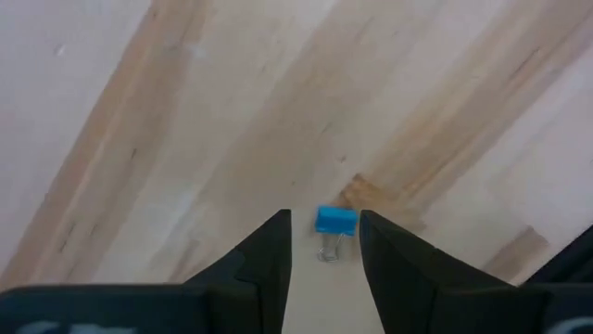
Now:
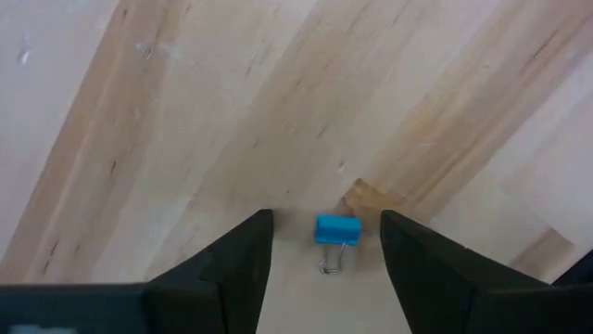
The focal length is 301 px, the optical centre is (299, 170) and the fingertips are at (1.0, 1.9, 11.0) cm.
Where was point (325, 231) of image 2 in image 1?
[325, 221]
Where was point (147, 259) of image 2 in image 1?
[158, 243]
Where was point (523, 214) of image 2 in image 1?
[504, 213]
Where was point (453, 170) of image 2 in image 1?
[444, 169]
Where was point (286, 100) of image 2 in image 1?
[296, 99]
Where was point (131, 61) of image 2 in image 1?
[157, 58]
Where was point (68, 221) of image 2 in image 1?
[87, 204]
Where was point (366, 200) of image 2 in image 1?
[363, 194]
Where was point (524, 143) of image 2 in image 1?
[508, 147]
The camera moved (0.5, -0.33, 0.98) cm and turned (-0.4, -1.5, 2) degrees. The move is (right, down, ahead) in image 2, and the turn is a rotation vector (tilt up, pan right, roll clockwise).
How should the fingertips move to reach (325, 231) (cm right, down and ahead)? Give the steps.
Same point in image 1: (325, 221)
Lens distortion: small
Without the rotation = (325, 221) rotated by (0.4, 1.5, -2) degrees = (335, 218)
Parallax in y = 218 − 231 = -13 px
Pixels from centre = 218 − 170 = 48 px
Depth = (focal length × move down − pixels from centre × move ahead) / parallax = (301 × (-0.33) − 48 × 0.98) / (-13) = (-99.33 − 47.04) / (-13) = -146.37 / (-13) = 11.3 cm
Right of the camera = (x − centre x) × depth / focal length = (325 − 299) × 11.3 / 301 = 1.0 cm
Down from the camera = (y − centre y) × depth / focal length = (231 − 170) × 11.3 / 301 = 2.3 cm
Offset = (right, down, depth) − fingertips = (1.0, 2.3, 11.3) − (1.0, 1.9, 11.0) = (0.0, 0.4, 0.3) cm
Would the fingertips close on that exact spot? yes
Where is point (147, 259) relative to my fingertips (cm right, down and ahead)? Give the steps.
Same point in image 1: (158, 243)
Lens distortion: small
Without the rotation = (158, 243) rotated by (0.4, 1.5, -2) degrees = (170, 245)
Parallax in x = 170 − 147 = 23 px
Pixels from centre = 170 − 299 = -129 px
Depth = (focal length × move right − pixels from centre × move ahead) / parallax = (301 × 0.5 − (-129) × 0.98) / 23 = (150.5 − (-126.42)) / 23 = 276.92 / 23 = 12.0 cm
Right of the camera = (x − centre x) × depth / focal length = (147 − 299) × 12.0 / 301 = -6.1 cm
Down from the camera = (y − centre y) × depth / focal length = (259 − 170) × 12.0 / 301 = 3.5 cm
Offset = (right, down, depth) − fingertips = (-6.1, 3.5, 12.0) − (1.0, 1.9, 11.0) = (-7.1, 1.6, 1.0) cm
Would the fingertips close on that exact spot? no
